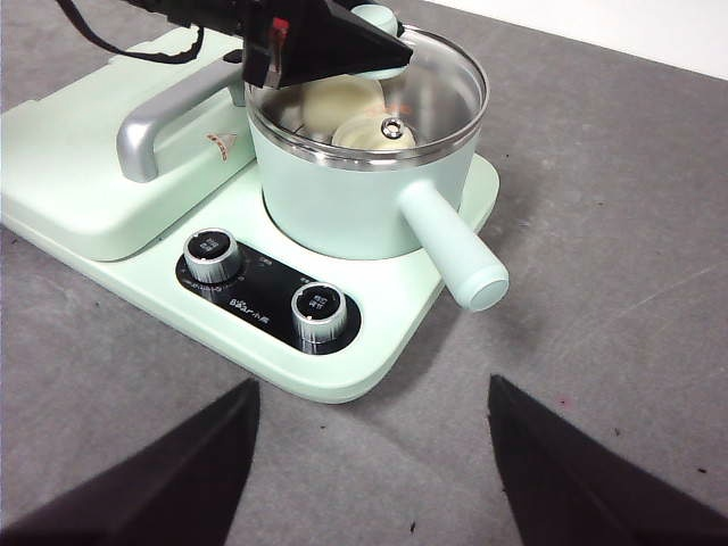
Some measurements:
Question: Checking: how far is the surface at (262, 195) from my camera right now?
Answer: Maybe 39.5 cm.

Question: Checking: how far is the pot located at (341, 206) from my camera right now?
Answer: Maybe 31.7 cm.

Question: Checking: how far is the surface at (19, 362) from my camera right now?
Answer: Maybe 35.7 cm.

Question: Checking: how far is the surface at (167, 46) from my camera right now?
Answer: Maybe 47.4 cm.

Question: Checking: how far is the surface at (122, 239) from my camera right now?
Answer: Maybe 33.7 cm.

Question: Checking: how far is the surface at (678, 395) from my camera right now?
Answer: Maybe 35.8 cm.

